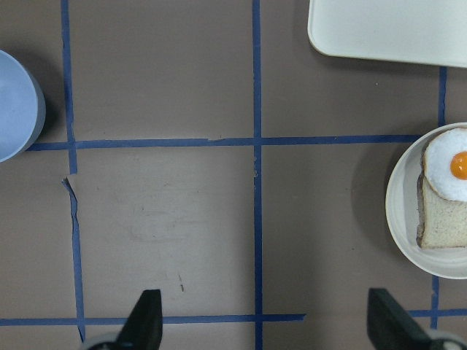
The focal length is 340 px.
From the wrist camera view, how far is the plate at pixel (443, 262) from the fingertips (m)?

0.392

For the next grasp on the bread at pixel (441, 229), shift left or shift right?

right

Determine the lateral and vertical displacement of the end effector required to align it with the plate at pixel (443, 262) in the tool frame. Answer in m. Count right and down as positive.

(0.263, 0.087)

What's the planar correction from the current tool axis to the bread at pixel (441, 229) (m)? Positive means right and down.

(0.252, 0.039)

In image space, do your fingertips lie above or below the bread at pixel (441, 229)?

below

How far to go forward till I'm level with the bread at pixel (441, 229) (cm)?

26.8

